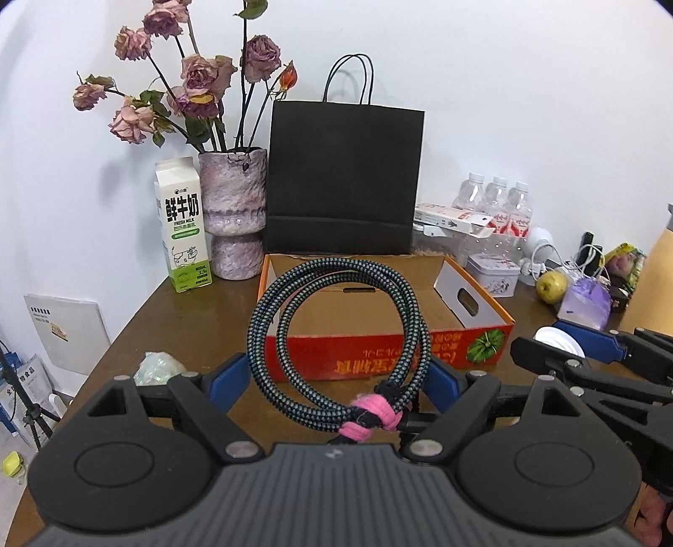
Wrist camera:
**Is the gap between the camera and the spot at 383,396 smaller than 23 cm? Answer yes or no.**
yes

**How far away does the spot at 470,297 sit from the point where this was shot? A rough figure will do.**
Judging by eye, the spot at 470,297 is 47 cm from the camera.

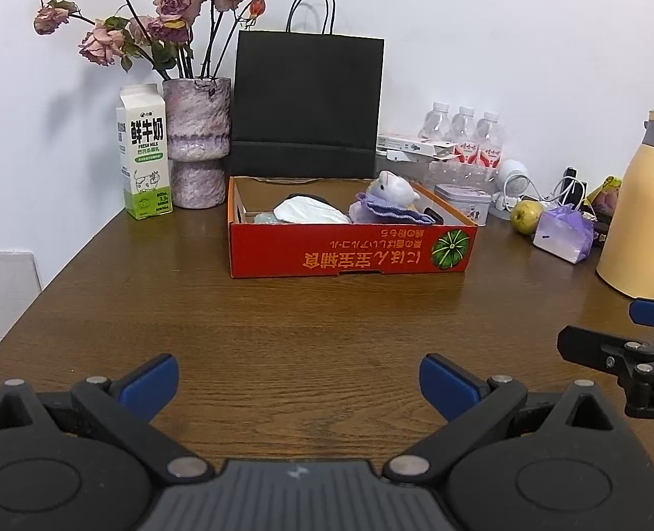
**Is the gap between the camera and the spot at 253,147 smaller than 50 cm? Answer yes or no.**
no

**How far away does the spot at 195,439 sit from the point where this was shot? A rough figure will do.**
Judging by eye, the spot at 195,439 is 24 cm from the camera.

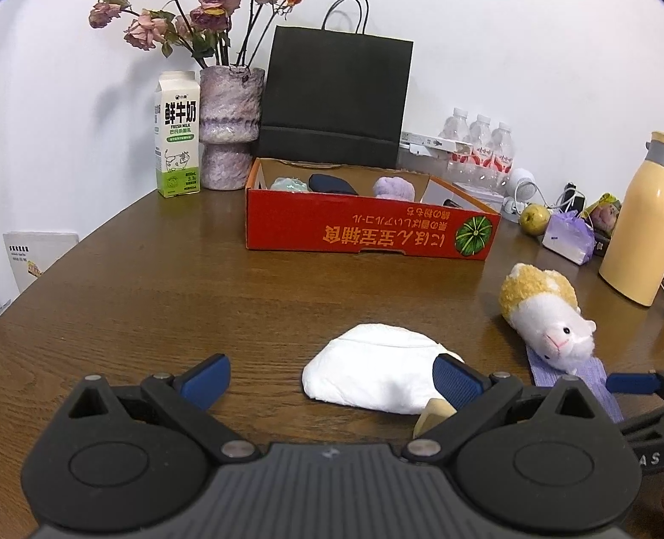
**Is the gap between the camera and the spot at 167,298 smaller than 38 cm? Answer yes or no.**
yes

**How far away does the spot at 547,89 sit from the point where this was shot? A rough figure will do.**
Judging by eye, the spot at 547,89 is 58 cm from the camera.

